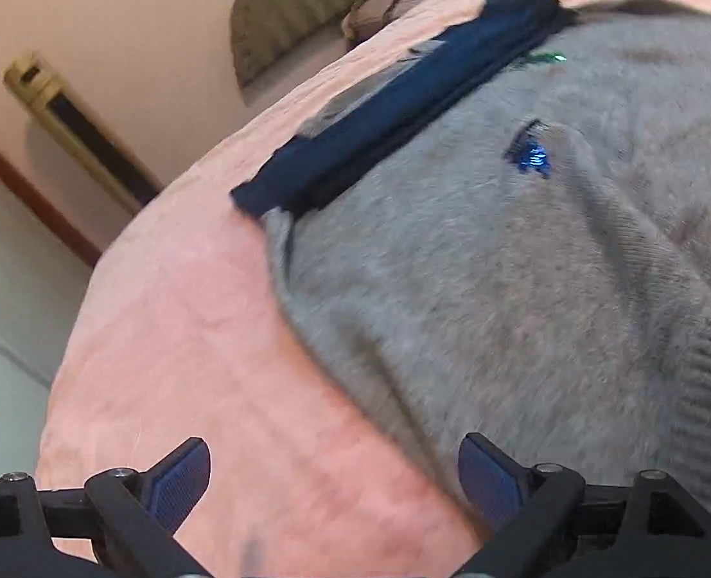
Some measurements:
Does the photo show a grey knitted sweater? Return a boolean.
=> True
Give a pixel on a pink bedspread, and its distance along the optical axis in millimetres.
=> (187, 352), 333 mm
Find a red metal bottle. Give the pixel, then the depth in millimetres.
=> No red metal bottle in this image
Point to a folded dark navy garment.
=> (392, 108)
